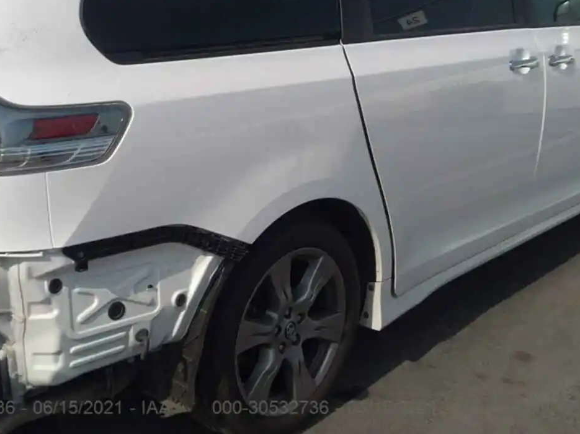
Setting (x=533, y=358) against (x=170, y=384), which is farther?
(x=533, y=358)

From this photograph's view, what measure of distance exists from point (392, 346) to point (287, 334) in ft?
3.35

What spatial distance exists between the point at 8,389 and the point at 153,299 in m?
0.46

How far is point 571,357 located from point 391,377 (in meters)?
0.83

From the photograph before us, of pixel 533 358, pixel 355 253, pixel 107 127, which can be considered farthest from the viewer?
pixel 533 358

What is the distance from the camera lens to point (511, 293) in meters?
4.50

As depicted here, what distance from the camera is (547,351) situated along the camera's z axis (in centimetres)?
390

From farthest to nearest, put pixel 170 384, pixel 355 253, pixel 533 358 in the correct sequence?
pixel 533 358 → pixel 355 253 → pixel 170 384

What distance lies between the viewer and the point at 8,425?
2402 millimetres

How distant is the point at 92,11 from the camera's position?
2254mm

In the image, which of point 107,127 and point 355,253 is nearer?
point 107,127

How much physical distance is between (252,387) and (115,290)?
0.80 meters

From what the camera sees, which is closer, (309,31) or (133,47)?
(133,47)

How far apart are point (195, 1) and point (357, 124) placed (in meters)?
0.73

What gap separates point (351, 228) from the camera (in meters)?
3.17

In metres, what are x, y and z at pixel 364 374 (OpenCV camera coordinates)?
(0.30, 0.65, 3.63)

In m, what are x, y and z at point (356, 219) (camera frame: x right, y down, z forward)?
(0.24, 0.01, 3.13)

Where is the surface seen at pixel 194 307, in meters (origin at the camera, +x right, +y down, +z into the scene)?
(-0.29, 0.27, 2.56)

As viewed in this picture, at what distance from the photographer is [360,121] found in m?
2.95

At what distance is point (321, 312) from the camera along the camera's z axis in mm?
3155

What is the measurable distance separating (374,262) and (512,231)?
3.53 feet

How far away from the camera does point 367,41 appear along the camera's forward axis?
3.05m

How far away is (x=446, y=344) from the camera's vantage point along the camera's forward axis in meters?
3.93
